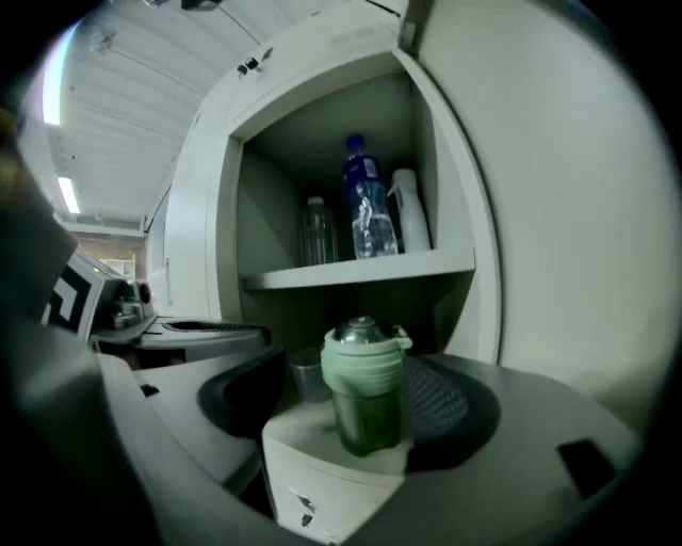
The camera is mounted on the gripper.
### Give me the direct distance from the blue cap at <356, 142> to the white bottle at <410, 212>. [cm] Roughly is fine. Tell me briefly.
Roughly 16 cm in a straight line.

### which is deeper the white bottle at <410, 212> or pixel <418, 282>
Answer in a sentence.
That would be pixel <418, 282>.

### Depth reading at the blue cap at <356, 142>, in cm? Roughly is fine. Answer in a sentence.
I'd estimate 23 cm.

